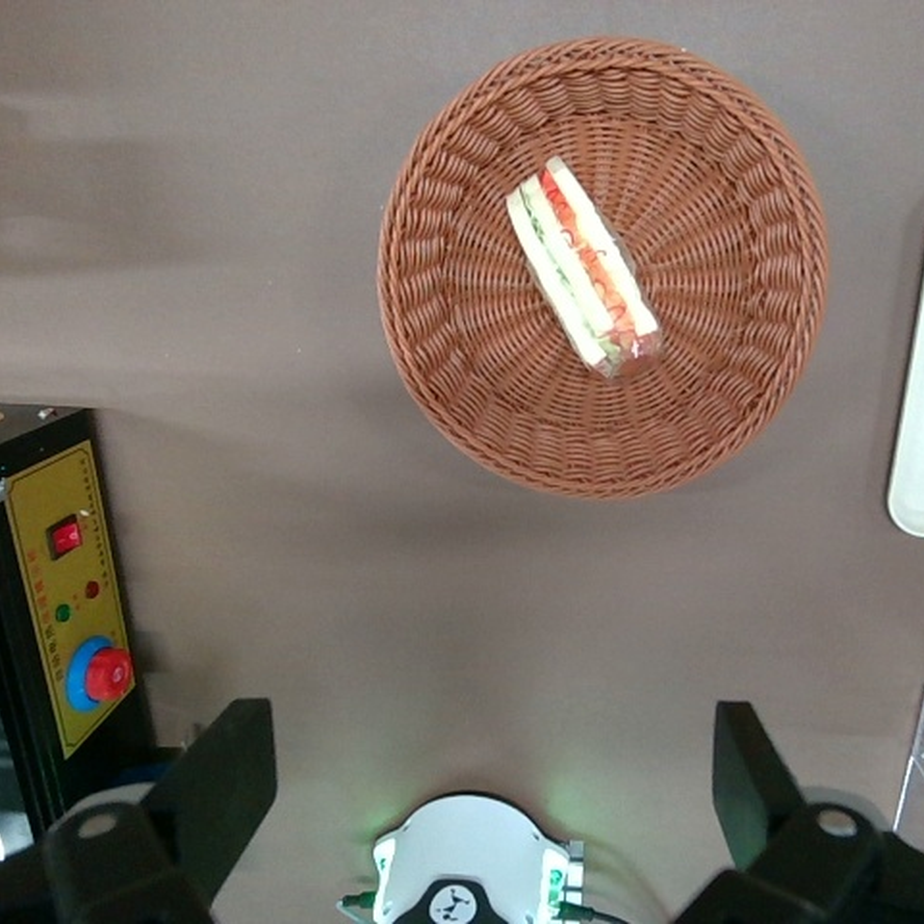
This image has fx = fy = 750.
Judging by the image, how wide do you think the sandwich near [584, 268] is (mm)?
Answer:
52 millimetres
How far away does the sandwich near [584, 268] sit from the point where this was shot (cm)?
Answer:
44.3 centimetres
